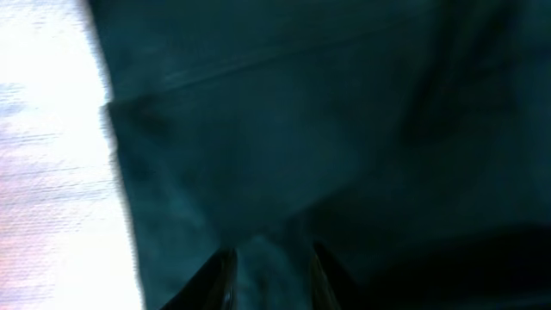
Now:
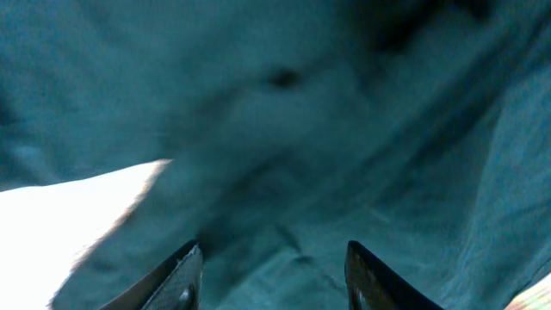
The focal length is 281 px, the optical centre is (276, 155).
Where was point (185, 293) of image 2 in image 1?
on the gripper
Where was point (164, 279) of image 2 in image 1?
on the gripper
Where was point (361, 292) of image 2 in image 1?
on the gripper
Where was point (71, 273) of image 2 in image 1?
out of view
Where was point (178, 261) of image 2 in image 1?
on the gripper
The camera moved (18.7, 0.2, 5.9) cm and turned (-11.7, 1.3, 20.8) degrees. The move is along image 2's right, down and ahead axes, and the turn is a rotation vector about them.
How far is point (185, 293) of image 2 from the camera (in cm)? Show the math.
In image 1: it moves with the camera, so can't triangulate
Estimated depth ~ 7.9 cm
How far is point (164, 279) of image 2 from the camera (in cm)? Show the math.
In image 1: it moves with the camera, so can't triangulate
Estimated depth ~ 6.6 cm
